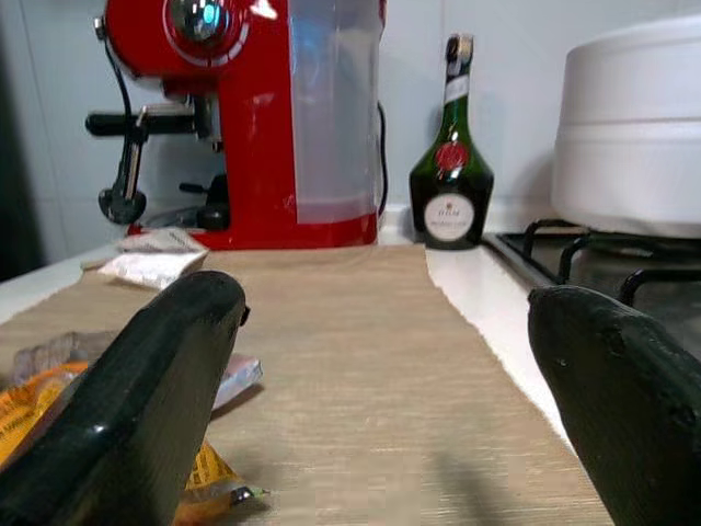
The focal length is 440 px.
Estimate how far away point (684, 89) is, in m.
0.333
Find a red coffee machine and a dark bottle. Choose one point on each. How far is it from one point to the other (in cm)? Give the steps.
Red coffee machine: at (268, 79), depth: about 38.8 cm
Dark bottle: at (451, 181), depth: about 49.3 cm
Gap in the image plane: about 19.8 cm
Depth gap = 49.3 - 38.8 = 10.5 cm
Total distance = sqrt(gap in the image plane^2 + depth gap^2) = sqrt(19.8^2 + 10.5^2) = 22.4 cm
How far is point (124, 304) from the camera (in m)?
0.342
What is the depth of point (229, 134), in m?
0.405
